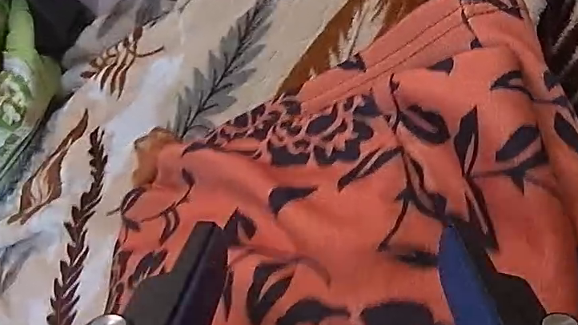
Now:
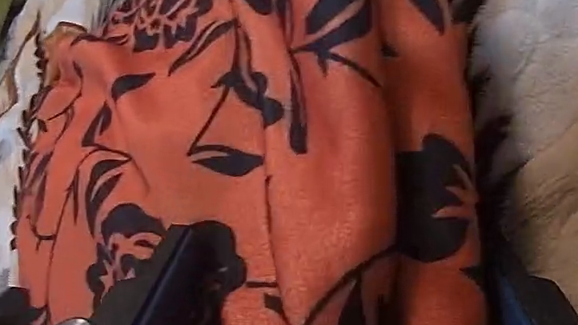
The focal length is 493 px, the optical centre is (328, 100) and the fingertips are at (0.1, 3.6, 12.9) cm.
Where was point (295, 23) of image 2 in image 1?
[481, 154]
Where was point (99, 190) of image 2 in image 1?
[270, 290]
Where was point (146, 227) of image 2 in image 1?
[330, 318]
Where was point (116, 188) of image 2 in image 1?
[292, 288]
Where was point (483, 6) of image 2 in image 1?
out of view
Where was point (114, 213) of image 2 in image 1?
[293, 310]
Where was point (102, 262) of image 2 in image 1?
out of view
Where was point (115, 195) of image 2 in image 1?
[293, 295]
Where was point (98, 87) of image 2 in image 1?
[230, 195]
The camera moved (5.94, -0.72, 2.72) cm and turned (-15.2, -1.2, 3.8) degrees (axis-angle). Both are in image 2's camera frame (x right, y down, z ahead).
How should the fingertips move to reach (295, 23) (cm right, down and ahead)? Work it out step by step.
Same point in image 1: (481, 154)
Lens distortion: small
Without the rotation = (481, 154) rotated by (15.2, 1.2, -3.8) degrees = (493, 12)
Parallax in x = 493 - 295 = 198 px
Pixels from centre = 493 - 328 = 165 px
Depth = (focal length * move right - pixels from centre * move ahead) / parallax = (493 * 5.94 - 165 * 2.72) / 198 = (2928.42 - 448.8) / 198 = 2479.62 / 198 = 12.5 cm
Right of the camera = (x - centre x) * depth / focal length = (295 - 328) * 12.5 / 493 = -0.8 cm
Down from the camera = (y - centre y) * depth / focal length = (23 - 100) * 12.5 / 493 = -2.0 cm
Offset = (right, down, depth) - fingertips = (-0.8, -2.0, 12.5) - (0.1, 3.6, 12.9) = (-0.9, -5.6, -0.4) cm
Between the fingers? no
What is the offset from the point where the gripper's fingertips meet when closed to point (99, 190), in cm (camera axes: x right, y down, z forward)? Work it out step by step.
Same point in image 1: (270, 290)
Lens distortion: too large to triangulate
Depth by eye ~ 14.3 cm
Right of the camera ~ -7.3 cm
Down from the camera ~ 2.8 cm
Offset = (right, down, depth) - fingertips = (-7.3, 2.8, 14.3) - (0.1, 3.6, 12.9) = (-7.4, -0.8, 1.4) cm
Between the fingers? no
